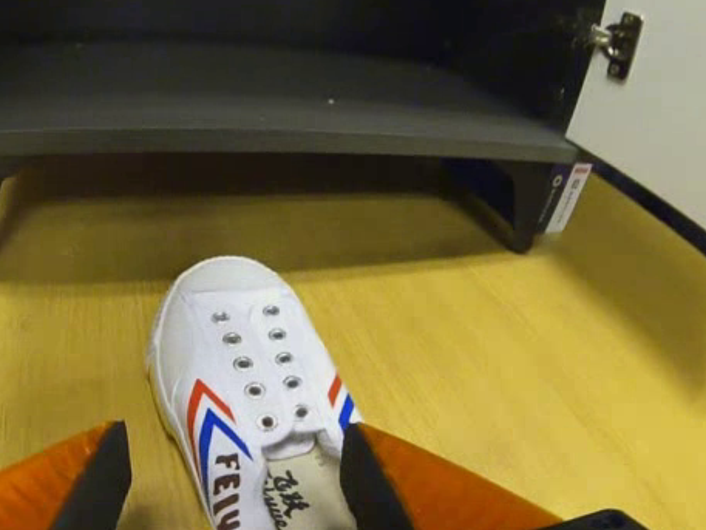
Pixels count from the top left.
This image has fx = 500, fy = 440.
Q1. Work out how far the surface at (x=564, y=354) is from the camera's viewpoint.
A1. About 34.4 cm.

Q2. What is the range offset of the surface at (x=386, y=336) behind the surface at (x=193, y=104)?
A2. 6.6 cm.

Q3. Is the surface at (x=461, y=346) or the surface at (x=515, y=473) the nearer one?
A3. The surface at (x=515, y=473), I think.

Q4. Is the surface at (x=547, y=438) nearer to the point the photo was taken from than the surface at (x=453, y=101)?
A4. Yep

